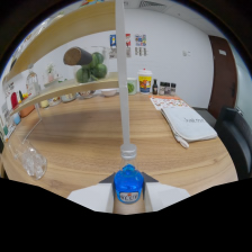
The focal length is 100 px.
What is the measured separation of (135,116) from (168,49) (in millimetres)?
1936

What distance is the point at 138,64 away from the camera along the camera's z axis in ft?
5.183

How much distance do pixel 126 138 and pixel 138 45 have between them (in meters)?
1.938

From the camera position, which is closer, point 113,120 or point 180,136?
point 180,136

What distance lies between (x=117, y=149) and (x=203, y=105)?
2820 mm

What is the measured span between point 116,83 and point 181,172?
0.207 meters

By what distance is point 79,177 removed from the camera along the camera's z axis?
0.168 meters

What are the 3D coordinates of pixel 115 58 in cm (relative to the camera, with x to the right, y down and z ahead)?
(-20.2, -127.1, 151.8)

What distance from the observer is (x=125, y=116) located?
0.491 feet

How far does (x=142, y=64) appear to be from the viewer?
157.6cm

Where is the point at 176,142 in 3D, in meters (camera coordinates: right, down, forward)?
(0.136, 0.043, 0.241)

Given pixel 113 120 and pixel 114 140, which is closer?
pixel 114 140

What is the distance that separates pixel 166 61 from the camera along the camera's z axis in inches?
58.75

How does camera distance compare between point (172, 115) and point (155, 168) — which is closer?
point (155, 168)

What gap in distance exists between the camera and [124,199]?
0.095m

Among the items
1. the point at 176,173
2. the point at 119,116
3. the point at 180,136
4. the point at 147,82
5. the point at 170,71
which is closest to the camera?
the point at 176,173

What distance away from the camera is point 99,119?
1.137ft

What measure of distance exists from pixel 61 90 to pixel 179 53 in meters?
2.236

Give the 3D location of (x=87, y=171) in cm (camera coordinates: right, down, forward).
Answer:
(-8.2, 9.5, 18.1)

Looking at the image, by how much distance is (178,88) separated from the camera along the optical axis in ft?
5.945

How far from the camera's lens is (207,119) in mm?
1684

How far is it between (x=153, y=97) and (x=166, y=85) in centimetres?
11.7

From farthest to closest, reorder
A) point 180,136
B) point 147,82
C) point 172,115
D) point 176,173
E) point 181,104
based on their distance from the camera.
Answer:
point 147,82 > point 181,104 > point 172,115 > point 180,136 > point 176,173
